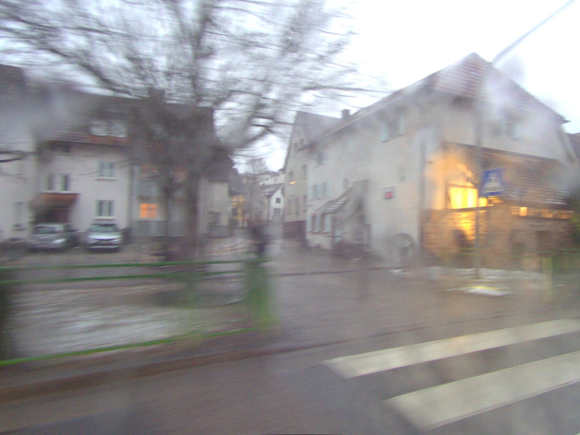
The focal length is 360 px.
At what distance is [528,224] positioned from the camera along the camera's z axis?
544 inches

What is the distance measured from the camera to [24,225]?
2254cm

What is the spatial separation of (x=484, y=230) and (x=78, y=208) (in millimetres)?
24939

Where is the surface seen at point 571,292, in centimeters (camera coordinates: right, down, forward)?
(670, 171, 823)

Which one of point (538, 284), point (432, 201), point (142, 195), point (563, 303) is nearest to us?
point (563, 303)

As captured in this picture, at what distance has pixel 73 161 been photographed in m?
25.2

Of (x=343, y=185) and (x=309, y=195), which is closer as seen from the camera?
(x=343, y=185)

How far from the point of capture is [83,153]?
25.3 m

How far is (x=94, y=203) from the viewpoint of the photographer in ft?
83.5

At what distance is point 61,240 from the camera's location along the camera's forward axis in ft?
66.1

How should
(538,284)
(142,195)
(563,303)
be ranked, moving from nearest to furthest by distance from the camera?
(563,303) < (538,284) < (142,195)

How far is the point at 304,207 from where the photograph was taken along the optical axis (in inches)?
1314

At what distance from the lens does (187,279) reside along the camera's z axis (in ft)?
22.0

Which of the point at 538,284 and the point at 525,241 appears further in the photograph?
the point at 525,241

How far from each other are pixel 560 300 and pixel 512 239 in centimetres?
779

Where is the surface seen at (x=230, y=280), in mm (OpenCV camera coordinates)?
(-1411, 1457, 8617)

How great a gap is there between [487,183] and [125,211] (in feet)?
77.3

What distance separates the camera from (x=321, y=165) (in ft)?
82.9

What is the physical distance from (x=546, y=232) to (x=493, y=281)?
751cm

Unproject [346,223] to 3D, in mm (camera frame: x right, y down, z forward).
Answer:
(3480, 345, 21811)

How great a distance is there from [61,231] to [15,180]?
452 cm

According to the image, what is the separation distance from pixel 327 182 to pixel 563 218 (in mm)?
13314
